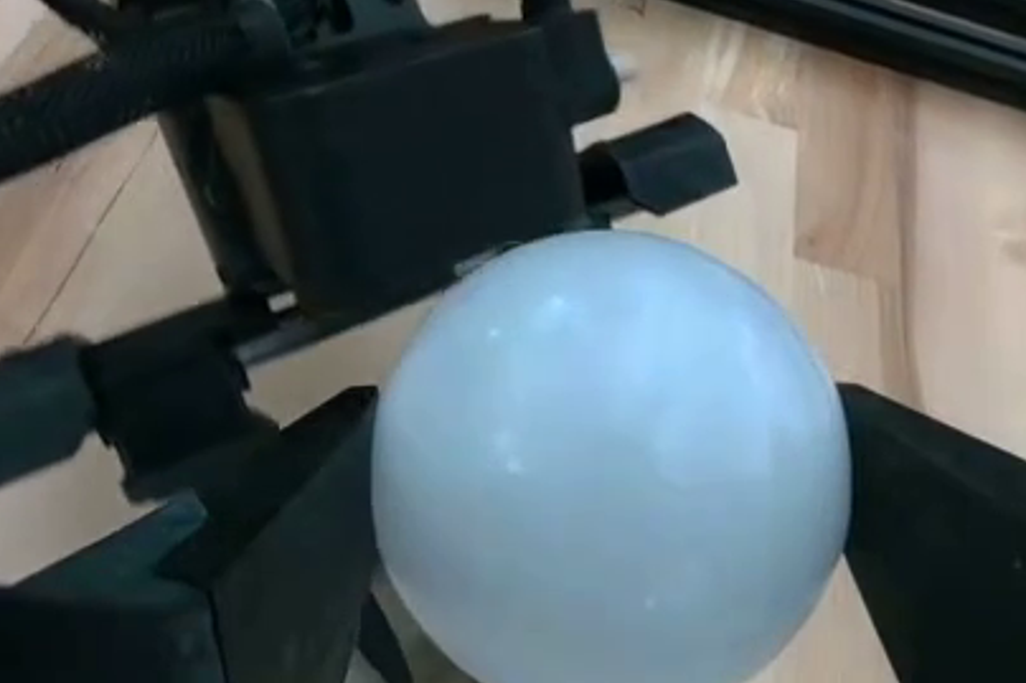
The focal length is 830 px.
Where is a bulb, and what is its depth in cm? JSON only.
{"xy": [610, 460], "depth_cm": 8.4}
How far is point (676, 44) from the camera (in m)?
0.346
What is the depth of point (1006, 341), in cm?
29.9
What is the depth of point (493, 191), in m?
0.135
